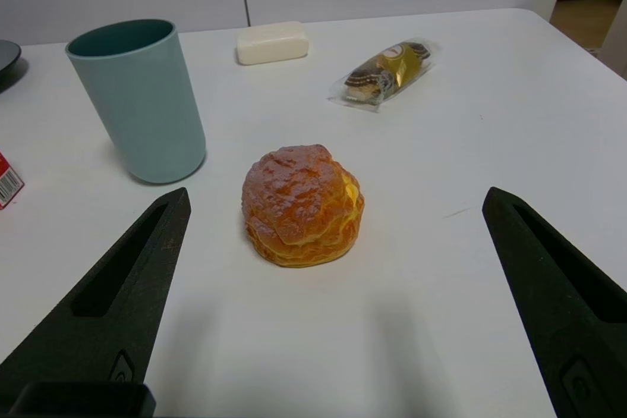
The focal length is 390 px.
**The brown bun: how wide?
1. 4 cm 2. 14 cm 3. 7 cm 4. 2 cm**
3.

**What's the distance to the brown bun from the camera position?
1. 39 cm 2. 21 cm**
2.

